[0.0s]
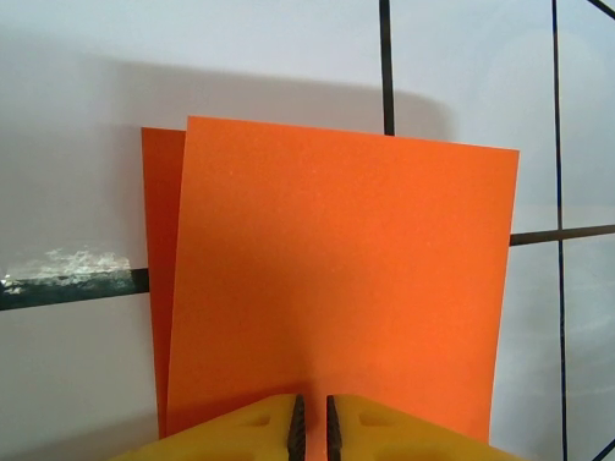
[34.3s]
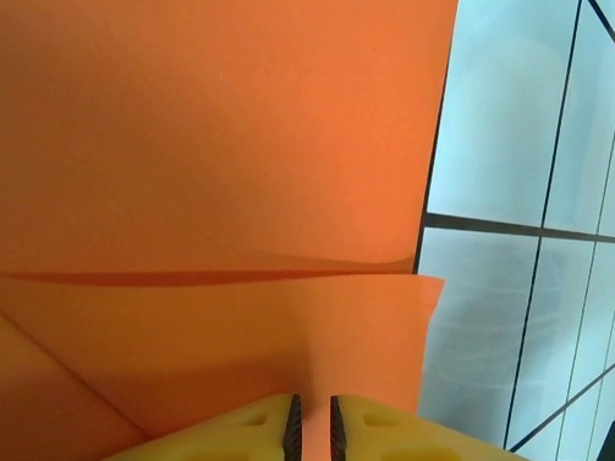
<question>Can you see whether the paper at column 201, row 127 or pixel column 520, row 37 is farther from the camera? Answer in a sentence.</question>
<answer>My answer is pixel column 520, row 37.</answer>
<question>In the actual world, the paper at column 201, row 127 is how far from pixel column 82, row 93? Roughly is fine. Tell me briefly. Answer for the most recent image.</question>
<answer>Estimated: 0.02m.</answer>
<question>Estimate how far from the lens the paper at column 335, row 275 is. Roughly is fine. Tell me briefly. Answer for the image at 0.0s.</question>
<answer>0.09m from the camera.</answer>
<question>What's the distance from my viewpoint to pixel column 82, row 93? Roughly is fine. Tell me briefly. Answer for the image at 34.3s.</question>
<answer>Roughly 0.06m.</answer>
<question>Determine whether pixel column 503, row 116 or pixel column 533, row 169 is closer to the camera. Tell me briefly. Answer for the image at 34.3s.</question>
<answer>pixel column 503, row 116</answer>
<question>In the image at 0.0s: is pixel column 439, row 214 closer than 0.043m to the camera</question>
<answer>No</answer>
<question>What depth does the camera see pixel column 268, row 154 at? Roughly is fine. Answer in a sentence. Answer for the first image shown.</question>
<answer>Pixel column 268, row 154 sits about 0.08m away.</answer>
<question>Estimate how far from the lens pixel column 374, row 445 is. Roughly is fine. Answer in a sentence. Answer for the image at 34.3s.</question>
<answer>The camera is 0.07m from pixel column 374, row 445.</answer>
